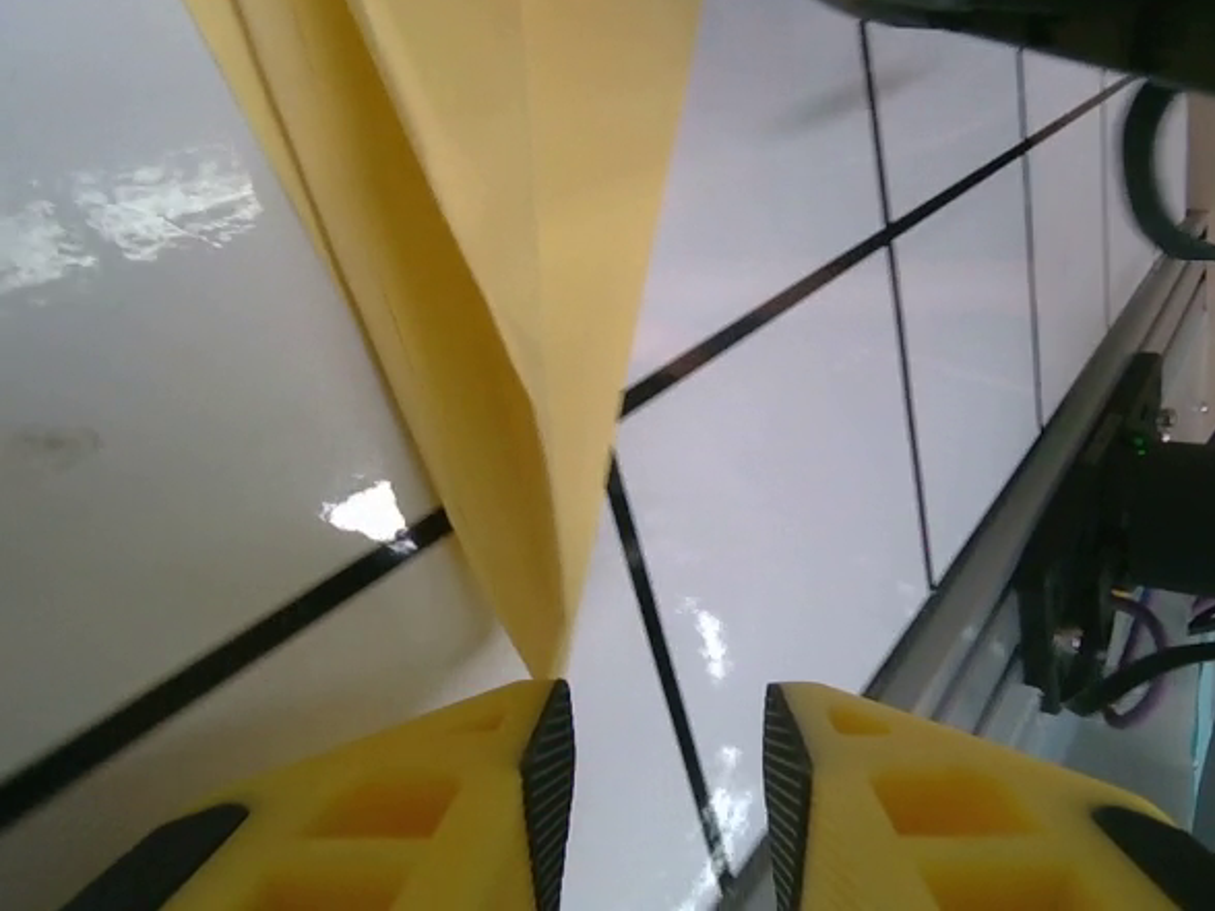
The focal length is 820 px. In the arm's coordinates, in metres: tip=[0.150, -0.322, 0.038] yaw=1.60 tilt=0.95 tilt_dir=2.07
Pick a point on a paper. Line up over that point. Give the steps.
Paper: pixel (461, 89)
Where the gripper would land: (538, 670)
Gap right in the picture: about -0.009 m
Gap up in the picture: about 0.073 m
Picture right, in the arm's axes = (cos(yaw), sin(yaw)) = (cos(1.60), sin(1.60)) = (-0.029, 1.000)
Picture up, in the arm's axes = (-sin(yaw), cos(yaw)) = (-1.000, -0.029)
Move = gap right * picture right + gap up * picture up = -0.009 * (-0.029, 1.000) + 0.073 * (-1.000, -0.029) = (-0.073, -0.011) m
Goal = tip + move = (0.150, -0.322) + (-0.073, -0.011) = (0.077, -0.333) m
Distance to move = sqrt((-0.073)^2 + (-0.011)^2) = 0.074 m
Lined up already (within 0.02 m)? 0.074 >= 0.02, so no
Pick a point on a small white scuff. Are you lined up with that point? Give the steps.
Small white scuff: pixel (195, 197)
Where the gripper would land: (538, 670)
Gap right in the picture: about -0.038 m
Gap up in the picture: about 0.057 m
Picture right, in the arm's axes = (cos(yaw), sin(yaw)) = (cos(1.60), sin(1.60)) = (-0.029, 1.000)
Picture up, in the arm's axes = (-sin(yaw), cos(yaw)) = (-1.000, -0.029)
Move = gap right * picture right + gap up * picture up = -0.038 * (-0.029, 1.000) + 0.057 * (-1.000, -0.029) = (-0.056, -0.040) m
Goal = tip + move = (0.150, -0.322) + (-0.056, -0.040) = (0.094, -0.362) m
Distance to move = sqrt((-0.056)^2 + (-0.040)^2) = 0.069 m
Lined up (within 0.02 m)? 0.069 >= 0.02, so no
